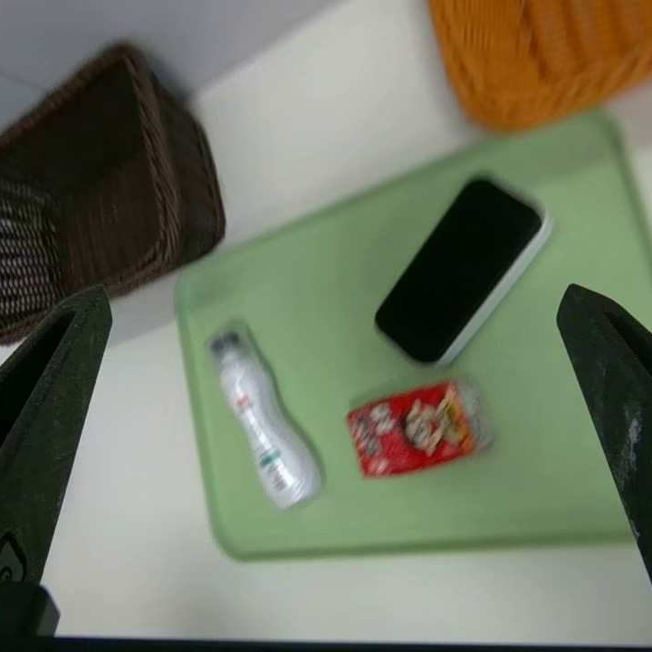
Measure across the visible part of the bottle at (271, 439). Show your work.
Actual span: about 15.2 cm
Endpoints: (218, 333), (302, 501)
Span in pixels = sqrt((302 - 218)^2 + (501 - 333)^2) = 188 px
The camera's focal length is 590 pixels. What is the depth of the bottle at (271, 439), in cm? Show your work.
Distance = focal length * actual span / span in pixels = 590 * 15.2 / 188 = 47.7 cm
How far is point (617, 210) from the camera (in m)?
0.358
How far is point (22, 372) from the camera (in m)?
0.093
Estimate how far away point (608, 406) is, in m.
0.099
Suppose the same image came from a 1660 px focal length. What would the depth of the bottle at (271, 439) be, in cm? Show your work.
Distance = focal length * actual span / span in pixels = 1660 * 15.2 / 188 = 134.2 cm
